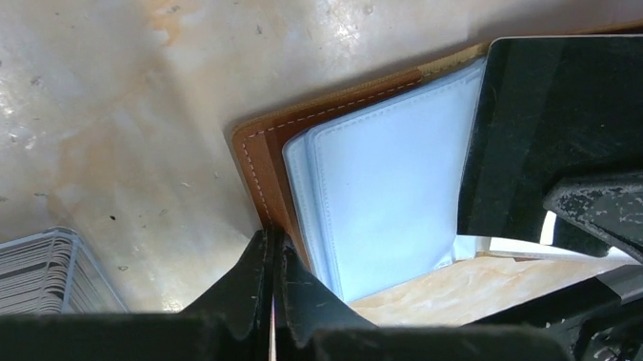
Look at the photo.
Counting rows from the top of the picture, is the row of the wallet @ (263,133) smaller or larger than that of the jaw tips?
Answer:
Smaller.
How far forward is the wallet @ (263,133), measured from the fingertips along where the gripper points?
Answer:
Roughly 0.009 m.
